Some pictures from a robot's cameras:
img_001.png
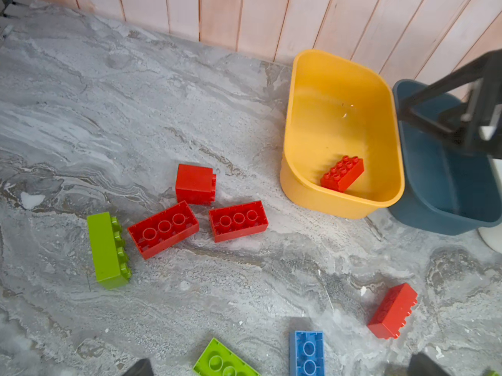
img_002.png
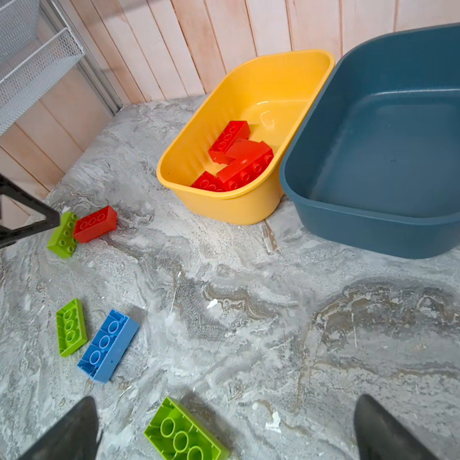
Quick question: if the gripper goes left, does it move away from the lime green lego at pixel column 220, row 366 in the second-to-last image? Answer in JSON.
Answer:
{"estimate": false}
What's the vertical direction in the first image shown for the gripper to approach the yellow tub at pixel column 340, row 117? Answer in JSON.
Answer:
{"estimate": "up"}
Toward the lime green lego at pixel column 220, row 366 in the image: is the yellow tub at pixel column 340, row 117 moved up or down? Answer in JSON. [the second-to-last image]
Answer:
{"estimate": "down"}
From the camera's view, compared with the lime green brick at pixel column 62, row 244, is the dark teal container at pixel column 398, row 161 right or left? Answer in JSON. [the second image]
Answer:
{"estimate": "right"}
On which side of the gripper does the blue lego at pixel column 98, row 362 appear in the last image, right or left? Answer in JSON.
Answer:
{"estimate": "left"}
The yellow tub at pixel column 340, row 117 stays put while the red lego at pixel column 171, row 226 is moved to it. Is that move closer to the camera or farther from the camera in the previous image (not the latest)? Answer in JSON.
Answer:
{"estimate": "farther"}
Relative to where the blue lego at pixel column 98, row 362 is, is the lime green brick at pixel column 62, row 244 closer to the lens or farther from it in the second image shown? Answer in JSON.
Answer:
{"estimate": "farther"}
